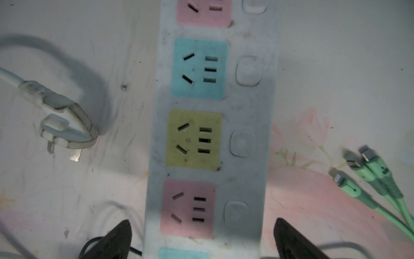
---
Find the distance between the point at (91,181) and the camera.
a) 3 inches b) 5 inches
b) 5 inches
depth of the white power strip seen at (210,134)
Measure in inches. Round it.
3 inches
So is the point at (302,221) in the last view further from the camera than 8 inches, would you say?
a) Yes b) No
b) No
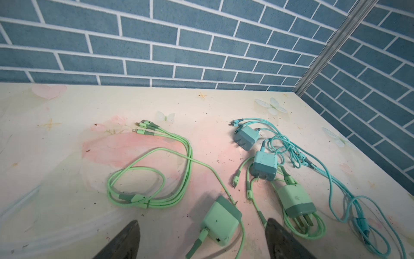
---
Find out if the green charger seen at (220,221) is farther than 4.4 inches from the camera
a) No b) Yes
b) Yes
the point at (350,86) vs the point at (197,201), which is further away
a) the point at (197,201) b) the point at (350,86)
b) the point at (350,86)
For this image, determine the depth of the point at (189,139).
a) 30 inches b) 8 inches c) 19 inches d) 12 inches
d) 12 inches
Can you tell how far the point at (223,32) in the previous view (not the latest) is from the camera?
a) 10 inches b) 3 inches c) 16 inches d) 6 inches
b) 3 inches
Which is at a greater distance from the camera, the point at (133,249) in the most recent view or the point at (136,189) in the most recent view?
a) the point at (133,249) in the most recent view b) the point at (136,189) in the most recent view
b) the point at (136,189) in the most recent view
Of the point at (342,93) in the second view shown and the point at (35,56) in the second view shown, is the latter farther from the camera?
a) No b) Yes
a) No
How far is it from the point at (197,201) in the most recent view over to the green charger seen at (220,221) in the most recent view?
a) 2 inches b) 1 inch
a) 2 inches
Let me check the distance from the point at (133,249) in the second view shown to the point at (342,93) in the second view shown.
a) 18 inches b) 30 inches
b) 30 inches
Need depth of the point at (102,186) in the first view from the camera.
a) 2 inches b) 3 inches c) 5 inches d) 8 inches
c) 5 inches
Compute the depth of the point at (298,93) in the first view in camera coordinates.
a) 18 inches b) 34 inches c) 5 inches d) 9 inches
c) 5 inches
